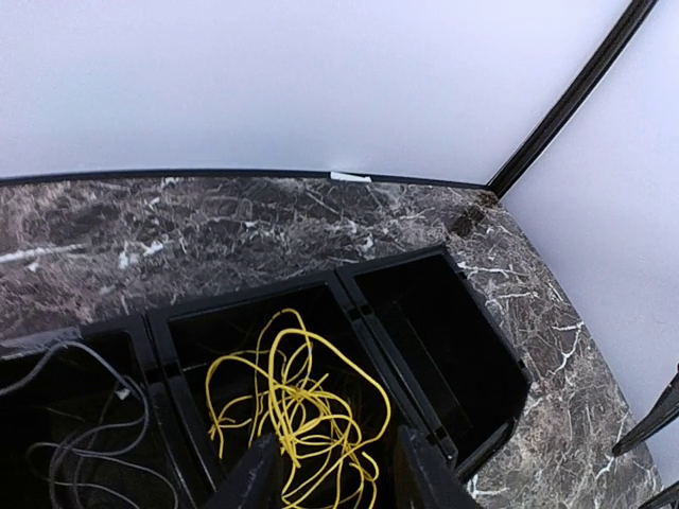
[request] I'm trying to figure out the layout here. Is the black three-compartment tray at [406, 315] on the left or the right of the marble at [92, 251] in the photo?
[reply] right
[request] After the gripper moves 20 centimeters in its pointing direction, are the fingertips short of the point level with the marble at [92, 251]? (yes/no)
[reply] no
